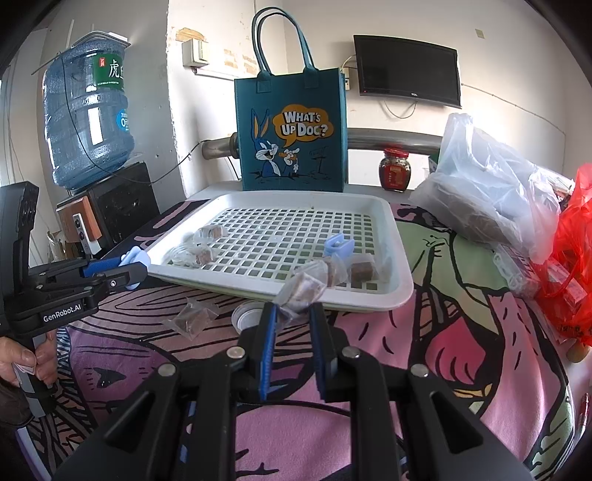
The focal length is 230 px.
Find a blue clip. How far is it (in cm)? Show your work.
Position in the image: (336, 244)
Edges: (324, 243), (354, 248)
Apparent size = √((354 - 324)² + (248 - 243)²) = 30 px
True size ≈ 3.5 cm
Depth = focal length × true size / apparent size = 230 × 3.5 / 30 = 26.8 cm
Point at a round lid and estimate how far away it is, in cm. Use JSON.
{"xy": [391, 152], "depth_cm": 46.8}
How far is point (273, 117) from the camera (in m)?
0.465
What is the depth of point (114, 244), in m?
0.415
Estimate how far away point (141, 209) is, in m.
0.503
